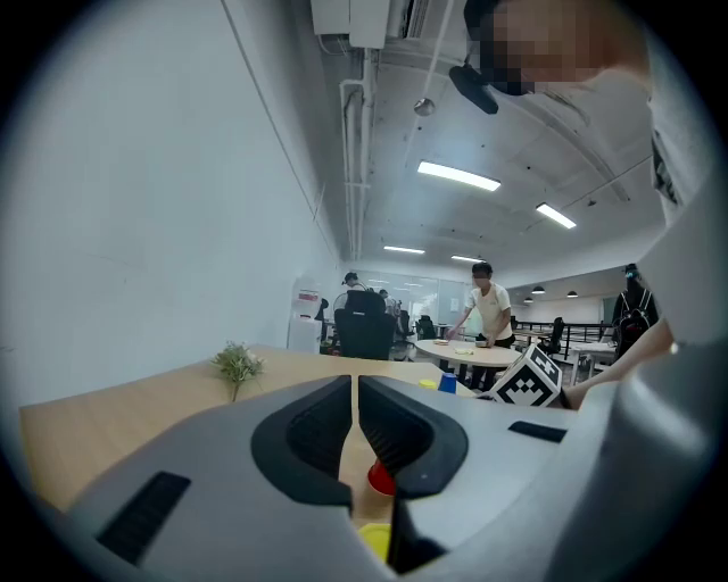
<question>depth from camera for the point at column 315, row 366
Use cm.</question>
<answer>That's 69.6 centimetres.</answer>
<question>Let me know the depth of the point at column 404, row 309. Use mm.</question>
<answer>It's 5346 millimetres away.</answer>
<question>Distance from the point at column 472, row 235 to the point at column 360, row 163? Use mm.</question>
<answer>Just about 4826 millimetres.</answer>
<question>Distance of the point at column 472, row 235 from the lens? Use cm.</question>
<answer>That's 491.9 centimetres.</answer>
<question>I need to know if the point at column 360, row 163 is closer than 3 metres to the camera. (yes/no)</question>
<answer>Yes</answer>
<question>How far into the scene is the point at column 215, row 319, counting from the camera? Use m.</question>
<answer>The depth is 0.667 metres.</answer>
